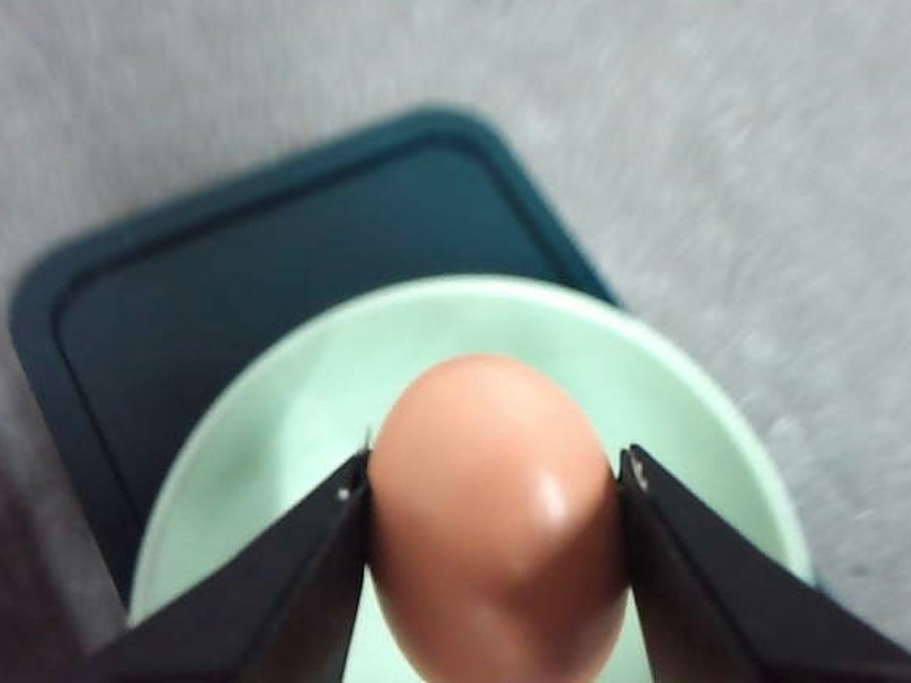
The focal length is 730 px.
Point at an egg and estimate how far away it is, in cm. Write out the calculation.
Position in the image: (499, 547)
Opposite edges: (373, 521), (620, 516)
Span in the image = sqrt((620 - 373)^2 + (521 - 516)^2) = 247 px
Physical span: about 3.8 cm
Depth = focal length * physical span / span in the image = 730 * 3.8 / 247 = 11.2 cm
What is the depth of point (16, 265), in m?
0.224
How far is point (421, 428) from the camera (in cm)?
11.1
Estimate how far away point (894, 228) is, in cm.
28.6
